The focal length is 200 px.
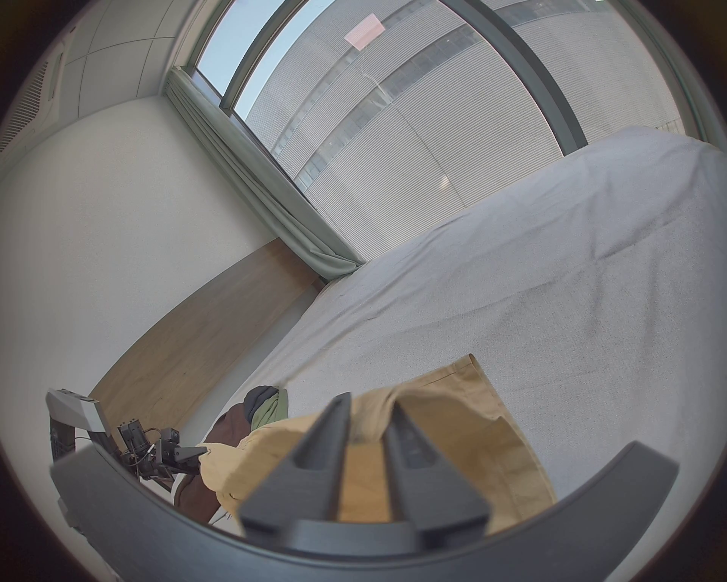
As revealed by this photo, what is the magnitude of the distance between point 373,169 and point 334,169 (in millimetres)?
238

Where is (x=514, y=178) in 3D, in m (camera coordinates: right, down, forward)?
(0.733, -0.545, 0.718)

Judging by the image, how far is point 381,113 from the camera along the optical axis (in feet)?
2.57

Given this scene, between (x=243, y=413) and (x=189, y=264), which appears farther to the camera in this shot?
(x=189, y=264)

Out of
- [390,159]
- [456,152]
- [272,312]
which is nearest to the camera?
[456,152]

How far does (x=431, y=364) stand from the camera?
259 millimetres

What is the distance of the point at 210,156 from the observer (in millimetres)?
1060

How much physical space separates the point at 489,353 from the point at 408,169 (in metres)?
1.01

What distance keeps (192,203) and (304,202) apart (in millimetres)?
731

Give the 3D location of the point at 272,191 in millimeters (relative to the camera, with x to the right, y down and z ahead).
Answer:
(-541, -599, 1042)

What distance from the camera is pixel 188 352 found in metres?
0.68

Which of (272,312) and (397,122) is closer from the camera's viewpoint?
(397,122)

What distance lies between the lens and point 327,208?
1.20m

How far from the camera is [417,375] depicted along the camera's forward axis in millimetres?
261

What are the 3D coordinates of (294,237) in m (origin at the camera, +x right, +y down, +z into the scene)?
(-0.424, -0.336, 1.159)

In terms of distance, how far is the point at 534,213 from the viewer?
0.36m

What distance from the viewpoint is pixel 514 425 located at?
0.13 m

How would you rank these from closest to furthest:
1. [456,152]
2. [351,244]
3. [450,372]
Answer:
[450,372] → [456,152] → [351,244]

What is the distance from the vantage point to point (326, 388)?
14.71 inches

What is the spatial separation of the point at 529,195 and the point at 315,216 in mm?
1033

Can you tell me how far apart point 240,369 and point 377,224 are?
3.587ft

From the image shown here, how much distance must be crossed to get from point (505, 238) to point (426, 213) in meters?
0.70

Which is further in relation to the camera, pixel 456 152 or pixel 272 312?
pixel 272 312
